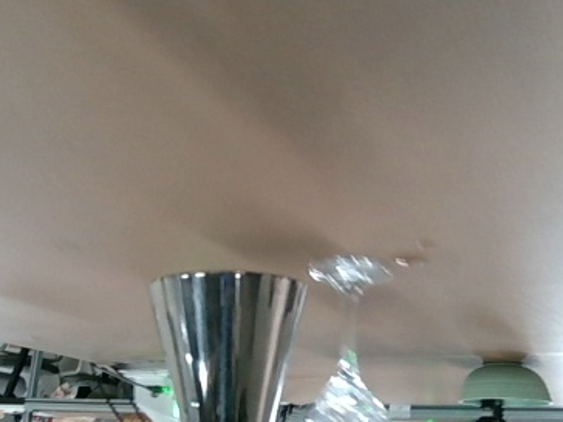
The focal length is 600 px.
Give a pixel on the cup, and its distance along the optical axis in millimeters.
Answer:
[229,356], 139 millimeters

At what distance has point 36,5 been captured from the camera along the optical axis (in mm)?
214

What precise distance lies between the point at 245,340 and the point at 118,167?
8.42 inches

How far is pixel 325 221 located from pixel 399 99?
0.471 feet

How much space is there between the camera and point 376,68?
242 mm

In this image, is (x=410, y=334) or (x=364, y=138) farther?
(x=410, y=334)

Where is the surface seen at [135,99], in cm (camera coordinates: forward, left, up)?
(26.8, 6.4, 4.8)

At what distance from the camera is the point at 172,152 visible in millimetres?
311

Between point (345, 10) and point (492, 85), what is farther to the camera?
point (492, 85)

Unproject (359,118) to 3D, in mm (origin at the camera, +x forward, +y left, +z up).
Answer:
(275, -35, 41)

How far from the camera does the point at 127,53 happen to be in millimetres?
238

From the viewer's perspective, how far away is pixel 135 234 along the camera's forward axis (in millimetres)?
428

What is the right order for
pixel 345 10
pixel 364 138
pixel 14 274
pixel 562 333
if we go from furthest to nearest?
1. pixel 562 333
2. pixel 14 274
3. pixel 364 138
4. pixel 345 10

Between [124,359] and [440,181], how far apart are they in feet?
2.748

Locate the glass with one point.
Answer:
(347,402)

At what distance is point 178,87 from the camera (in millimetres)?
258

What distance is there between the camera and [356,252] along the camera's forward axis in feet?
1.464

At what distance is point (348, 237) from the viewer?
0.418m

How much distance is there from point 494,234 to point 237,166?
0.610ft
